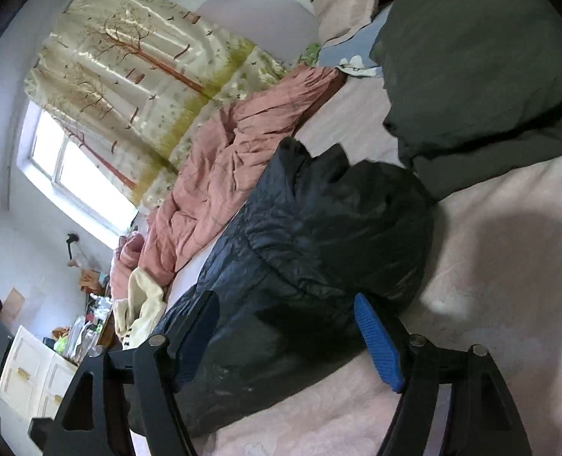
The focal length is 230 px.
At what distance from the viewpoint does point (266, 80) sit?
3.505ft

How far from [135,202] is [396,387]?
1.57m

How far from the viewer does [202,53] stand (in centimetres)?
91.7

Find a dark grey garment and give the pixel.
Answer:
(477,72)

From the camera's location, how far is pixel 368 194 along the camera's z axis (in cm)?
11.2

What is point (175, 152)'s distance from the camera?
1188 millimetres

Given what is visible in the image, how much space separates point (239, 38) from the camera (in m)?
0.95

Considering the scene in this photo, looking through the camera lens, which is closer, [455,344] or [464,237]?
[455,344]

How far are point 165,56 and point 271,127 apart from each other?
1008 mm

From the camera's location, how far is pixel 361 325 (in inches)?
4.03

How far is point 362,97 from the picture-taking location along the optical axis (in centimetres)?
37.8

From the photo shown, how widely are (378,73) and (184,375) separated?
1.734 ft

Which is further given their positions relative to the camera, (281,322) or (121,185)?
(121,185)

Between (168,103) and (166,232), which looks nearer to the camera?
(166,232)

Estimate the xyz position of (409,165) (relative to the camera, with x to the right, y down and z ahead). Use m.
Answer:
(0.098, -0.048, 0.154)

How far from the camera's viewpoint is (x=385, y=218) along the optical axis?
0.361 ft

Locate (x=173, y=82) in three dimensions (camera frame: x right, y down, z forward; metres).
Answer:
(-0.592, -0.792, 0.981)

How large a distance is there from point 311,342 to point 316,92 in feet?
1.77
